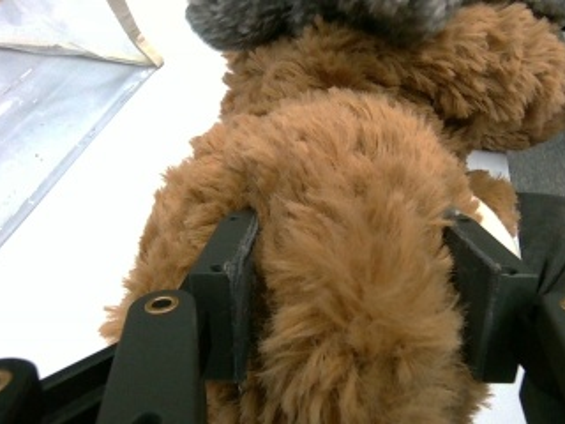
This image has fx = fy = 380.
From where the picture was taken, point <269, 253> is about 0.09 m away.
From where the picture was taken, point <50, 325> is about 0.20 m away.
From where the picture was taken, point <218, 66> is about 0.32 m away.
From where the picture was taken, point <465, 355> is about 0.08 m away.
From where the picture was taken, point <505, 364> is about 0.07 m away.
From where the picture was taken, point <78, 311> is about 0.20 m away.
